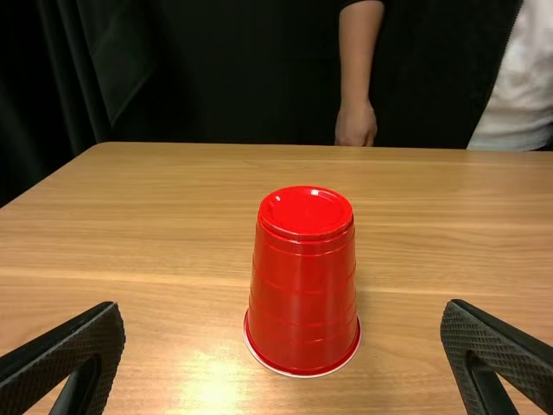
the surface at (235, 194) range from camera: 47 cm
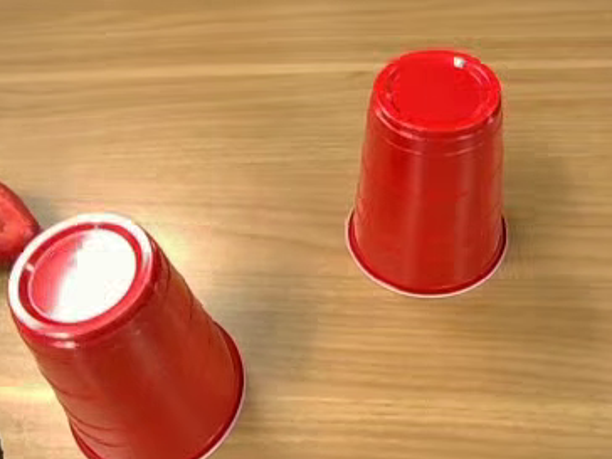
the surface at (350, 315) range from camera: 37 cm
